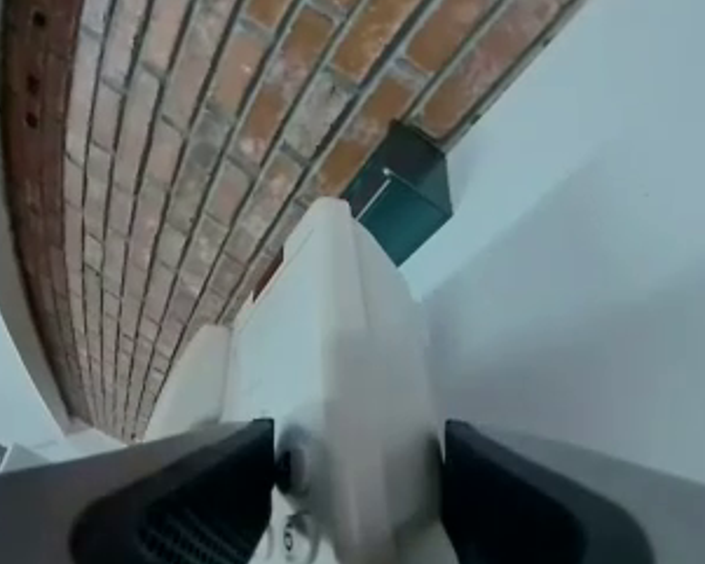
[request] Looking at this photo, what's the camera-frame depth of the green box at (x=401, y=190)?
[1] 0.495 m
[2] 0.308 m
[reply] 2
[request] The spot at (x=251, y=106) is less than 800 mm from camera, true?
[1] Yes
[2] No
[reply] 1
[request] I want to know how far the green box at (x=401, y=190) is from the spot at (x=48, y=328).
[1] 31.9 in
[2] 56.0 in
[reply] 2
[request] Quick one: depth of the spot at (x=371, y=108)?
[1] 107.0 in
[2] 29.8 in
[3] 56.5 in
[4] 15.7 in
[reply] 4
